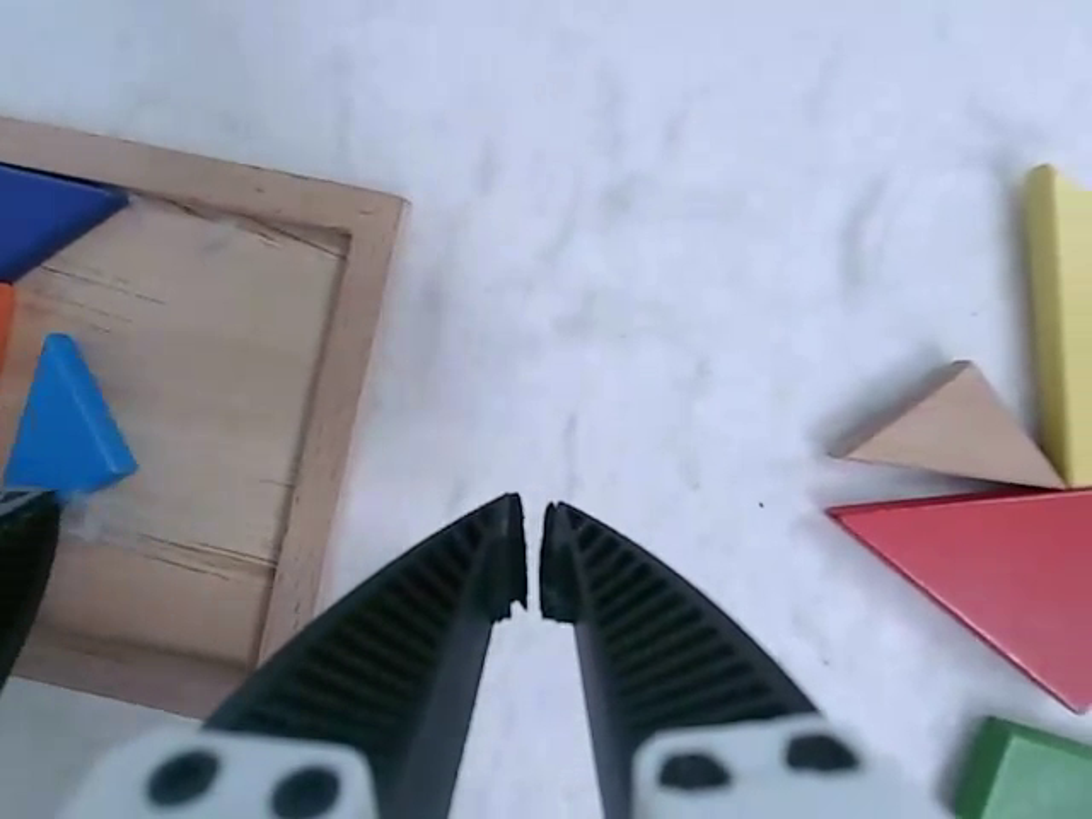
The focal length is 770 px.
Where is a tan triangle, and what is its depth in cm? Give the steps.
Location: (956, 435)
Edges: (944, 473), (961, 360)
Apparent size = sqrt((961 - 944)**2 + (473 - 360)**2) = 114 px
True size ~ 2.4 cm
Distance from the camera = focal length * true size / apparent size = 770 * 2.4 / 114 = 16.2 cm
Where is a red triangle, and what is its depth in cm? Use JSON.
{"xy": [990, 565], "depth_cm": 16.0}
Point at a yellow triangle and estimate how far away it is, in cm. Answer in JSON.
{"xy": [1058, 326], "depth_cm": 15.8}
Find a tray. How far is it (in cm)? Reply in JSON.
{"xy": [333, 429], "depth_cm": 17.1}
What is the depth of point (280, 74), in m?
0.172
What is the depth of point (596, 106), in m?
0.168
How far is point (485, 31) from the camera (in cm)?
16.9
